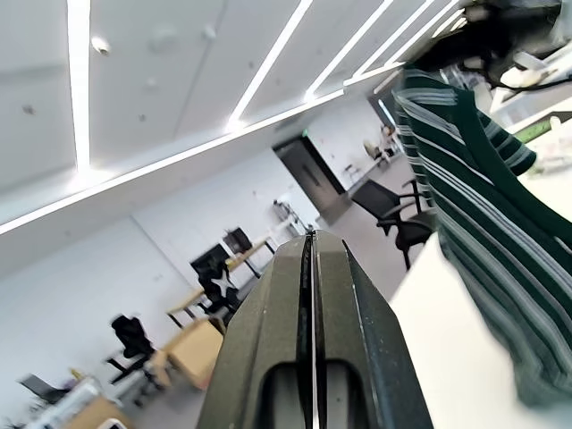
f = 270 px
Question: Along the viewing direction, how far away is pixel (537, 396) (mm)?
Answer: Depth: 303mm.

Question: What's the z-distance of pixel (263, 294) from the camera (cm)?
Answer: 6.8cm, roughly.

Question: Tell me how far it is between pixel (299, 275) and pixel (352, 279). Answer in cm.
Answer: Roughly 1.4cm.

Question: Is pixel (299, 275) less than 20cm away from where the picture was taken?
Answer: yes

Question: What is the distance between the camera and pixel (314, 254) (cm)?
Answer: Somewhere near 7.8cm.

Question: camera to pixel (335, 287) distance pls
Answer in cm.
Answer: It's 6.5cm away.

